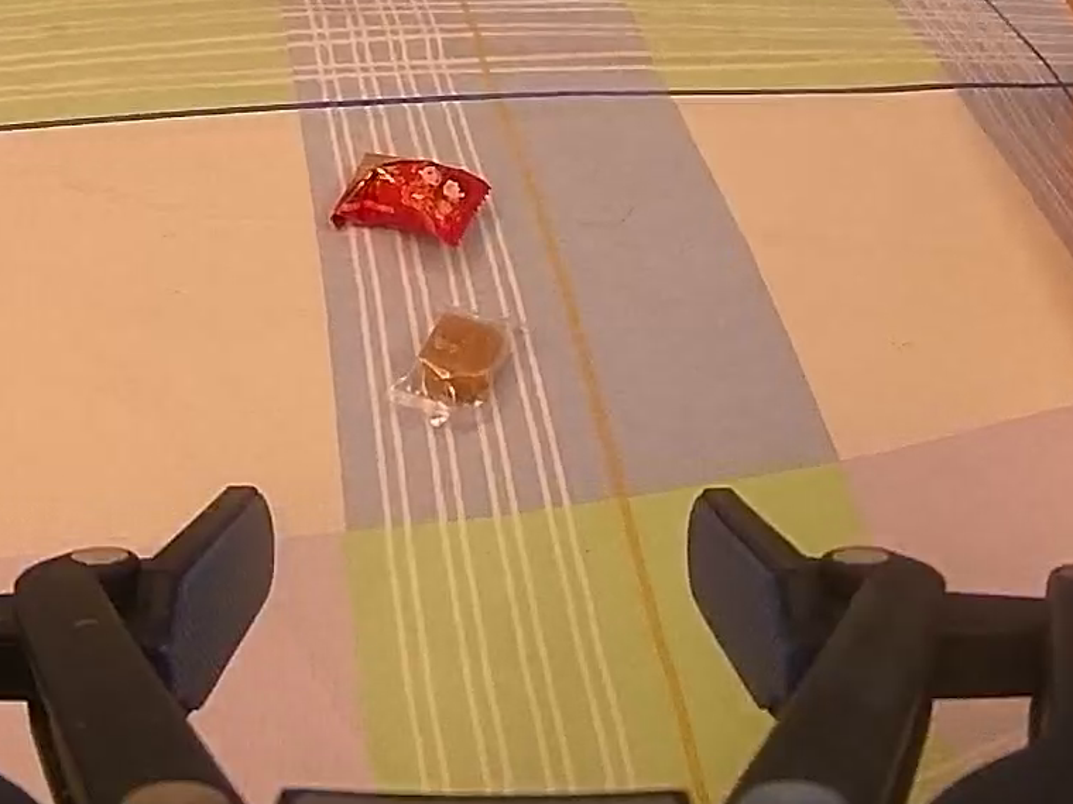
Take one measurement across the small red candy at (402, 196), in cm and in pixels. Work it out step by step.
Real span ~ 4.3 cm
Edge pixels: (346, 187), (477, 208)
Span in pixels = sqrt((477 - 346)**2 + (208 - 187)**2) = 133 px
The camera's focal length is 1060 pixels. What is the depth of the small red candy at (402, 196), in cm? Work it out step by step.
Distance from the camera = focal length * real span / span in pixels = 1060 * 4.3 / 133 = 34.3 cm
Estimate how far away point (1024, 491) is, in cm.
29.9
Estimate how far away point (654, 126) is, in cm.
40.1
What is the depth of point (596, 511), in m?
0.282
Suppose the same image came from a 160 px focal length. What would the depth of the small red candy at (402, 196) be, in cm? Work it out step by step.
Distance from the camera = focal length * real span / span in pixels = 160 * 4.3 / 133 = 5.2 cm
